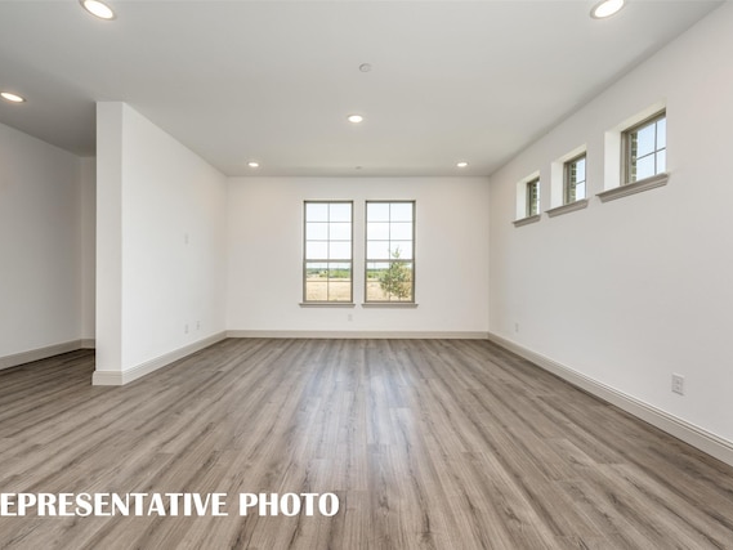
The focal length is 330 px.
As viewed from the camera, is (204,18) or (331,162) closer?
(204,18)

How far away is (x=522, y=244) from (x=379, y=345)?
100 inches

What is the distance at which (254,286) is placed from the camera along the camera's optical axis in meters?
5.80

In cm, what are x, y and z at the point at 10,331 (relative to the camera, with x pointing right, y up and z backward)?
(-417, -66, -376)

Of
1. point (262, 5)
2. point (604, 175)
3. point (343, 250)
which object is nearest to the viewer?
point (262, 5)

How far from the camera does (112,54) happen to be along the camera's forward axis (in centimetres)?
245

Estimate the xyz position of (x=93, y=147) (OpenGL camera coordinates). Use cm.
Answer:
(-372, 173, -440)

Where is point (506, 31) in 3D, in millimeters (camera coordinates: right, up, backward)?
(942, 1640, -2255)

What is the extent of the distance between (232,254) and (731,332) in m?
5.96

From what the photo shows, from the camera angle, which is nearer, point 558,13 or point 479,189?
point 558,13

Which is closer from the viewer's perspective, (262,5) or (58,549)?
(58,549)

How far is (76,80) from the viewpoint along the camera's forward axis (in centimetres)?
278

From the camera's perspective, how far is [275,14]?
2069 millimetres

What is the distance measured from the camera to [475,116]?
3515 mm

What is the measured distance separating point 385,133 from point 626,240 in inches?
103

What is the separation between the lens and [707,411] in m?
2.11

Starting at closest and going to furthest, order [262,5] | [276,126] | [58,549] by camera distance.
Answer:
[58,549]
[262,5]
[276,126]

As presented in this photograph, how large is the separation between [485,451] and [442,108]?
3019 mm

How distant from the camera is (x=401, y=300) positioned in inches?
232

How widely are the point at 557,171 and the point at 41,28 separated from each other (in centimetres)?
474

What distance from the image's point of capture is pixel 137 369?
3.36m

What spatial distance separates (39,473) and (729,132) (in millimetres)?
4358

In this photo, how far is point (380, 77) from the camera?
2.77m
